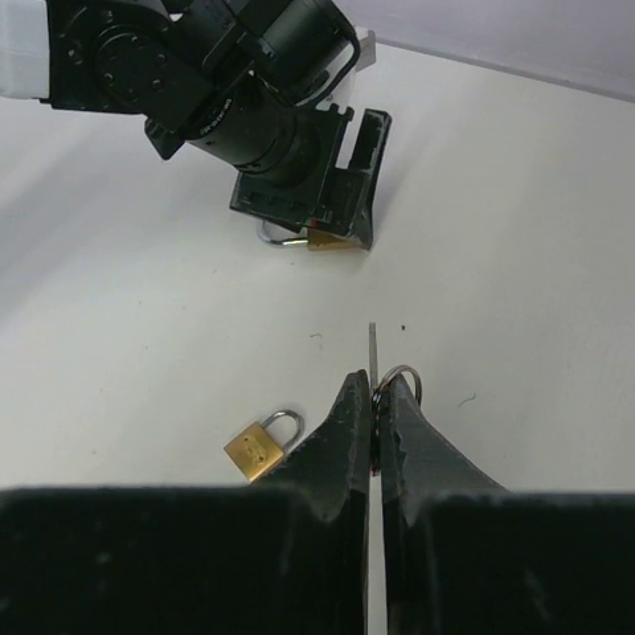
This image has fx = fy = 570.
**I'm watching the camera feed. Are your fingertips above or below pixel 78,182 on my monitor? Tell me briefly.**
In the image, the fingertips are below pixel 78,182.

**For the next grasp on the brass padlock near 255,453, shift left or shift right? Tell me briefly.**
Easy: left.

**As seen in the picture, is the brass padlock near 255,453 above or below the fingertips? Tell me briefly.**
The brass padlock near 255,453 appears below the fingertips in the picture.

